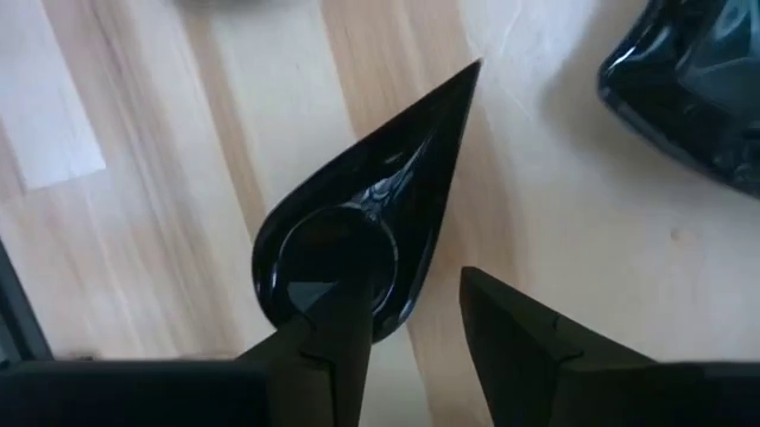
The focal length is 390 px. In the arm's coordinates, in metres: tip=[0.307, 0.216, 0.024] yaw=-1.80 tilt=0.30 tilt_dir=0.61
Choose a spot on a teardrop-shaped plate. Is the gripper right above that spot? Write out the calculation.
Teardrop-shaped plate: at (352, 227)
Going straight down, the gripper lands at: (418, 278)
Offset right in the picture ≈ -0.019 m
Offset up in the picture ≈ 0.015 m
Picture right, in the arm's axes = (cos(yaw), sin(yaw)) = (cos(-1.80), sin(-1.80)) = (-0.227, -0.974)
Picture up, in the arm's axes = (-sin(yaw), cos(yaw)) = (0.974, -0.227)
Move = offset right × picture right + offset up × picture up = -0.019 × (-0.227, -0.974) + 0.015 × (0.974, -0.227) = (0.019, 0.015) m
Goal = tip + move = (0.307, 0.216) + (0.019, 0.015) = (0.326, 0.231) m
Distance to move = √(0.019² + 0.015²) = 0.024 m
Lined up (within 0.02 m)? 0.024 ≥ 0.02, so no
